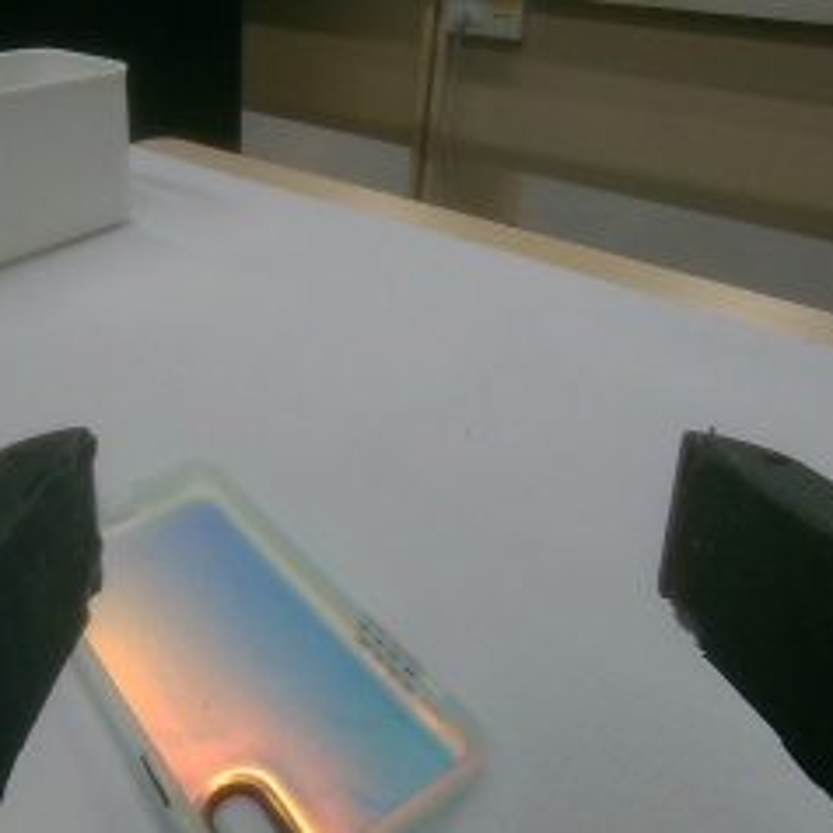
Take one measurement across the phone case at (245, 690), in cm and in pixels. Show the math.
Real size ≈ 8.0 cm
Endpoints: (151, 790), (339, 591)
Size in pixels = √((339 - 151)² + (790 - 591)²) = 274 px
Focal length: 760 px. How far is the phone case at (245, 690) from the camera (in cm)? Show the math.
Distance = focal length × real size / size in pixels = 760 × 8.0 / 274 = 22.2 cm
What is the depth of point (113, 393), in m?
0.332
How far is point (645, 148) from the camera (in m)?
1.491
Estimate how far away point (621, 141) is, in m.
1.511
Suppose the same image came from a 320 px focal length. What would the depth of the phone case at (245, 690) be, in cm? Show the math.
Distance = focal length × real size / size in pixels = 320 × 8.0 / 274 = 9.3 cm
